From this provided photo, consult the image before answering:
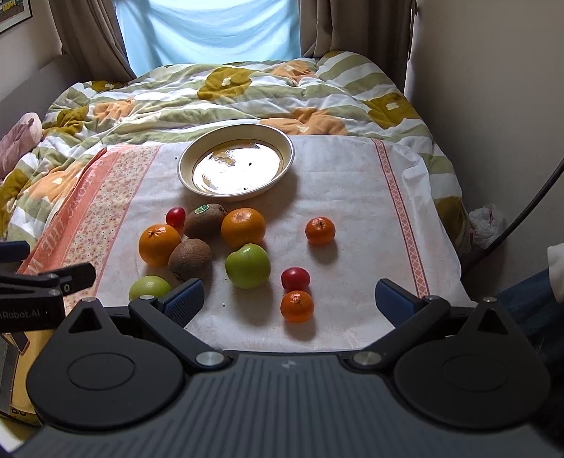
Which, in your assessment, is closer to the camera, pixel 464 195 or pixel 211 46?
pixel 464 195

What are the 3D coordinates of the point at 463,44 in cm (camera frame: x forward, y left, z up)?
(66.1, -70.0, 70.5)

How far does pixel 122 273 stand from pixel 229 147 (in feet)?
0.98

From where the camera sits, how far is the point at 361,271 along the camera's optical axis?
0.33m

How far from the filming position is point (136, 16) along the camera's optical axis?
1090 millimetres

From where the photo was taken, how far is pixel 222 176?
442mm

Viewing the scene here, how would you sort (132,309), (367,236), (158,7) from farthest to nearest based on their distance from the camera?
1. (158,7)
2. (367,236)
3. (132,309)

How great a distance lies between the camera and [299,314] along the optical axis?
0.28 meters

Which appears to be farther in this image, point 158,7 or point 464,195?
point 158,7

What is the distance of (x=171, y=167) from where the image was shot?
18.78 inches

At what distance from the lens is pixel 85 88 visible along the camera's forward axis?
3.534 feet

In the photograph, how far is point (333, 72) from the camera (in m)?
1.07

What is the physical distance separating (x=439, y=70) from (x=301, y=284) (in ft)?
3.89

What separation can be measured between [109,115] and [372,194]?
1199 millimetres

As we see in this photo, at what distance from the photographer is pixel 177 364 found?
0.176 feet

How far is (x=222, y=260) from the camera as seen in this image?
351 millimetres

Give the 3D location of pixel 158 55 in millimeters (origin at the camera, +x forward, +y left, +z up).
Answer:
(1343, 825, 1131)

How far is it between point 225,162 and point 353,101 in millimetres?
648

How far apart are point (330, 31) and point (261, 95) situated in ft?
1.86

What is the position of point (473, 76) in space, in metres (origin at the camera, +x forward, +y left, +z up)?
(0.670, -0.704, 0.556)

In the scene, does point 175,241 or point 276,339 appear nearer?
point 276,339

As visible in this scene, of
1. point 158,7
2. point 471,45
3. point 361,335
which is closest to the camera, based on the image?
point 361,335

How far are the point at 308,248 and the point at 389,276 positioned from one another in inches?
4.49
